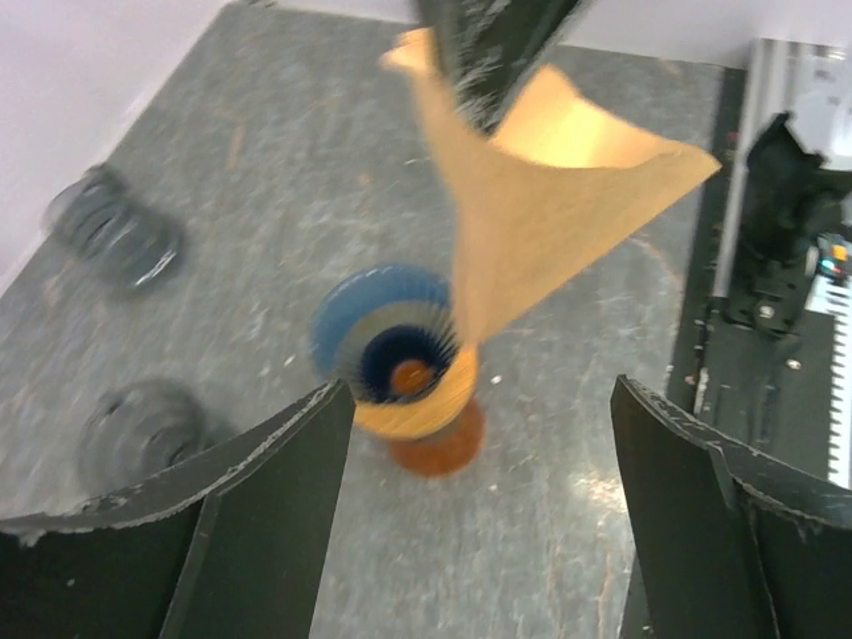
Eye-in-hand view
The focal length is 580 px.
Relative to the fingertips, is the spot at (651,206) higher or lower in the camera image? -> Higher.
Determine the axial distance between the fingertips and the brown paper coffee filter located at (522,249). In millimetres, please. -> 48 millimetres.
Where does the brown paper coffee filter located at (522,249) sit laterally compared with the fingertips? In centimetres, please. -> Right 1.3 centimetres.
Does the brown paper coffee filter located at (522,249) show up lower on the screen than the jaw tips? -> No.
